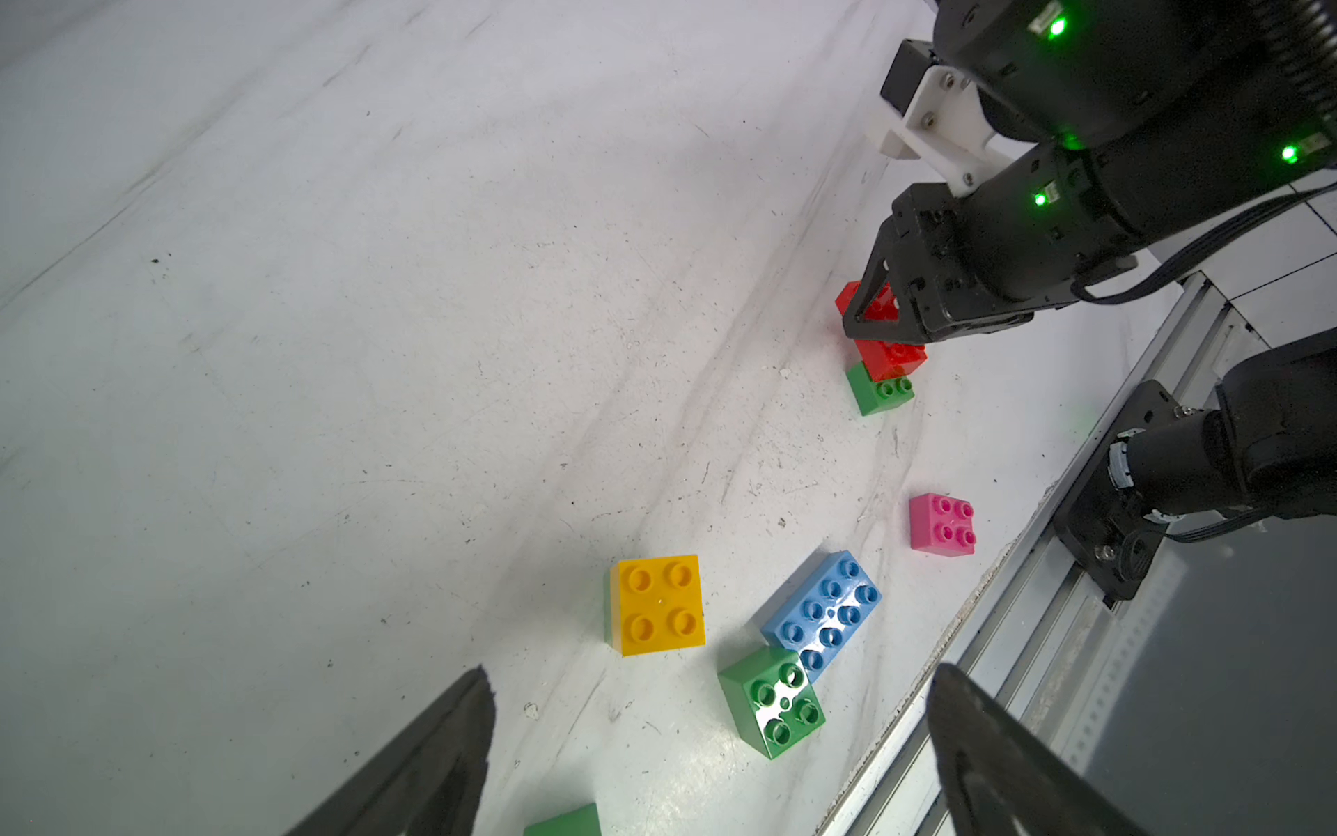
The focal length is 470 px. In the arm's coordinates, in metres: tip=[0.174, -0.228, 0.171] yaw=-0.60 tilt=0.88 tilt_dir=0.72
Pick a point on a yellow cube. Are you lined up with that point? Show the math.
Yellow cube: pixel (657, 605)
Going straight down, the gripper lands at: (625, 657)
Offset right in the image ≈ 0.010 m
Offset up in the image ≈ 0.017 m
Image right, in the arm's axes = (cos(yaw), sin(yaw)) = (cos(-0.60), sin(-0.60)) = (0.825, -0.565)
Image up, in the arm's axes = (-sin(yaw), cos(yaw)) = (0.565, 0.825)
Move = offset right × image right + offset up × image up = 0.010 × (0.825, -0.565) + 0.017 × (0.565, 0.825) = (0.018, 0.008) m
Goal = tip + move = (0.174, -0.228) + (0.018, 0.008) = (0.192, -0.220) m
Distance to move = √(0.018² + 0.008²) = 0.01970 m
Lined up (within 0.02 m)? 0.01970 < 0.02, so yes
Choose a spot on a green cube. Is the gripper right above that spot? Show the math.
Green cube: pixel (879, 391)
Going straight down, the gripper lands at: (625, 657)
Offset right in the image ≈ 0.167 m
Offset up in the image ≈ 0.140 m
Image right, in the arm's axes = (cos(yaw), sin(yaw)) = (cos(-0.60), sin(-0.60)) = (0.825, -0.565)
Image up, in the arm's axes = (-sin(yaw), cos(yaw)) = (0.565, 0.825)
Move = offset right × image right + offset up × image up = 0.167 × (0.825, -0.565) + 0.140 × (0.565, 0.825) = (0.217, 0.021) m
Goal = tip + move = (0.174, -0.228) + (0.217, 0.021) = (0.391, -0.207) m
Distance to move = √(0.217² + 0.021²) = 0.218 m
Lined up (within 0.02 m)? 0.218 ≥ 0.02, so no
